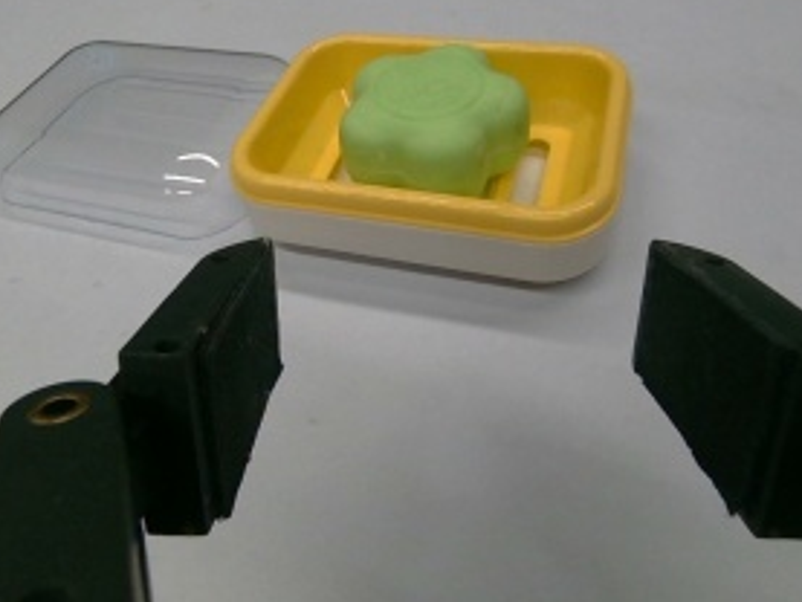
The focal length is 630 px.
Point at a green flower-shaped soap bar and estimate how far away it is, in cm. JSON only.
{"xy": [435, 117], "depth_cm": 20.0}
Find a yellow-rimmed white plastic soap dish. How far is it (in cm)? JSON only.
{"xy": [444, 224], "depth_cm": 19.1}
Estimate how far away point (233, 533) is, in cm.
16.9
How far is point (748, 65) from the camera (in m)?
0.272
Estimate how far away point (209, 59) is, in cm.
33.0
